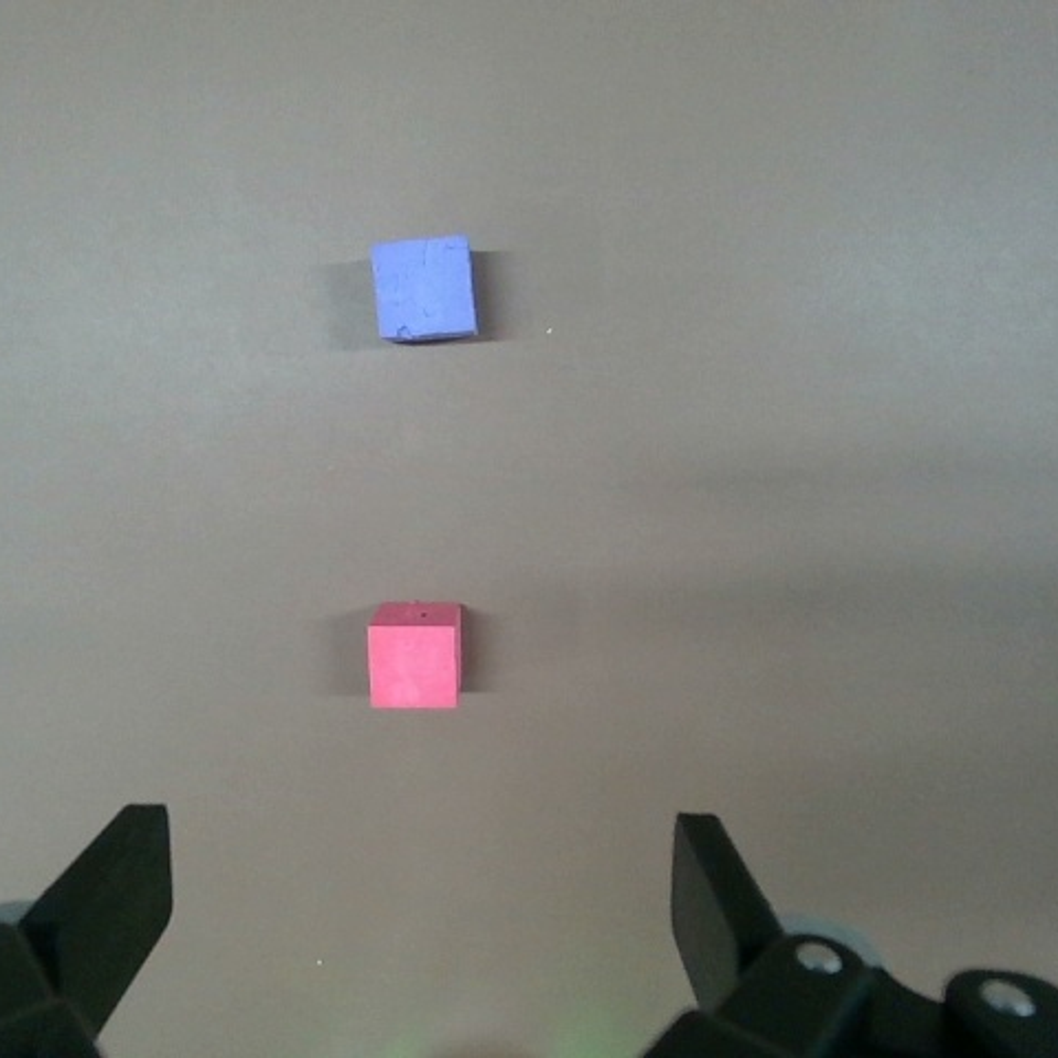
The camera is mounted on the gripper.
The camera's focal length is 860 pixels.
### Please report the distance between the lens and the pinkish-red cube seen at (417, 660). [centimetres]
About 58.5cm.

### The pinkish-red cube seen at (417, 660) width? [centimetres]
About 6.4cm.

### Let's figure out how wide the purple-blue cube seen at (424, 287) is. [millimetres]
About 63mm.

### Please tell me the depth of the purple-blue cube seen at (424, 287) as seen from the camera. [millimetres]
About 538mm.

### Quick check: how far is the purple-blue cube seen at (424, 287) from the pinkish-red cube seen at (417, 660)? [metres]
About 0.246m.

